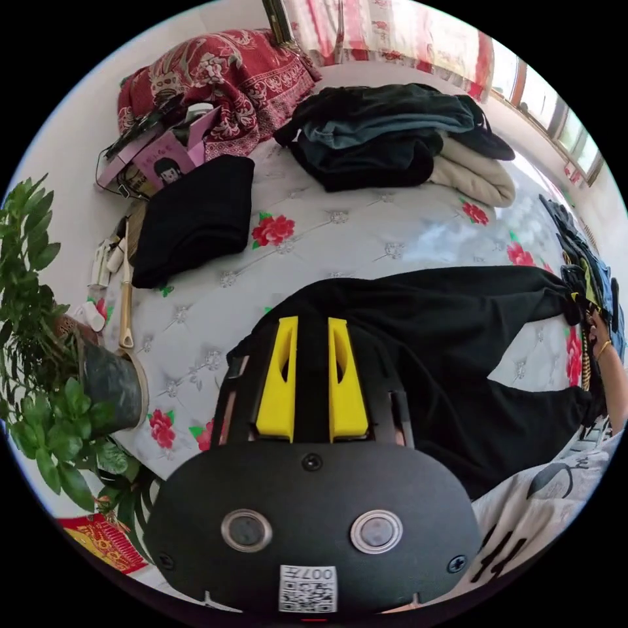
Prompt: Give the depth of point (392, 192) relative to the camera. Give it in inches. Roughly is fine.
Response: 11 inches.

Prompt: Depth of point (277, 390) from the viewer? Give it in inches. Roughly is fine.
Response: 3 inches.

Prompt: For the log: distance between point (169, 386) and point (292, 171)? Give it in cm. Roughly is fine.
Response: 48 centimeters.

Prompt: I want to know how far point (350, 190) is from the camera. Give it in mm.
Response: 291 millimeters.

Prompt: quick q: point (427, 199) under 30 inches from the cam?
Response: Yep.

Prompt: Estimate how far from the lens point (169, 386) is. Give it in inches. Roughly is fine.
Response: 9 inches.

